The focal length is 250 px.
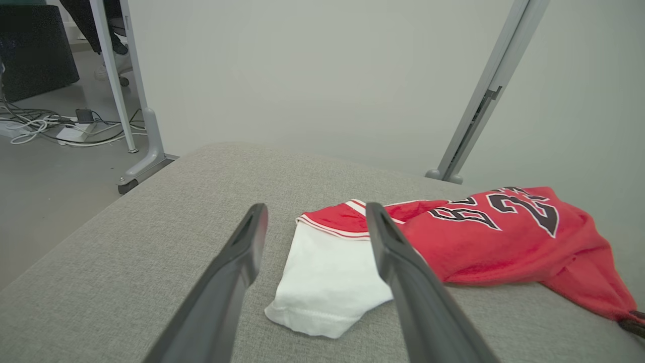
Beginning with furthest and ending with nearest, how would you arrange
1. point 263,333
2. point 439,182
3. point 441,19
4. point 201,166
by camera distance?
point 441,19 → point 439,182 → point 201,166 → point 263,333

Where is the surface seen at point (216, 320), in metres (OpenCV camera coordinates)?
(-0.026, 0.032, 0.061)

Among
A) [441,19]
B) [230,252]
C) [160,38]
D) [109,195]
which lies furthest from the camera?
[109,195]

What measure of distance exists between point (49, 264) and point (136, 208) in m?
0.09

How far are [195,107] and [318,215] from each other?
28.02 inches

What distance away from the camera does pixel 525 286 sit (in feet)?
0.79

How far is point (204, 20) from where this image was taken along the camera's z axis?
62.9 cm

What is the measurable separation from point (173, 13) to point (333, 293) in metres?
0.82

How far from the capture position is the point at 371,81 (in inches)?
25.58

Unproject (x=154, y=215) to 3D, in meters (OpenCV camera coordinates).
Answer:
(-0.185, 0.025, 0.268)

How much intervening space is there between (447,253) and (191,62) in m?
0.81

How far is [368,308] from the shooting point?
0.18 m

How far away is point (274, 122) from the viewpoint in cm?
75.9

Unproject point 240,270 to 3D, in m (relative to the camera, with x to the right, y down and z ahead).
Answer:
(-0.025, 0.024, 0.074)

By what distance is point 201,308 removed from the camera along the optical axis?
6.1 centimetres

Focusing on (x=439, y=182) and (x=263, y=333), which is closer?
(x=263, y=333)

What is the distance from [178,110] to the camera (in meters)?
0.79

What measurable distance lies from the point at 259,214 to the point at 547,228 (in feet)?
0.98

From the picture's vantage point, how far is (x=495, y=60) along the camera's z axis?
1.900ft

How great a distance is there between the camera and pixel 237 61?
67.6cm

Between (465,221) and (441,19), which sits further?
(441,19)

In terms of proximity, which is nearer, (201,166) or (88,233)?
(88,233)

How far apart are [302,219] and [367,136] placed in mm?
541
